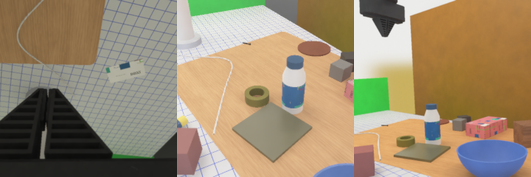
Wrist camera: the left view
camera-to-card near (126,70) distance - 53.8 cm
the card near (126,70) / the spot at pixel (95,43) distance - 11.1 cm
depth offset the spot at pixel (146,63) relative to the spot at pixel (51,11) - 11.6 cm
dist the spot at pixel (174,63) to the spot at pixel (18,5) - 36.1 cm
depth at the spot at pixel (91,10) - 41.5 cm
the spot at pixel (18,5) vs the spot at pixel (95,43) closest - the spot at pixel (18,5)
the spot at pixel (174,63) camera range - 53.3 cm
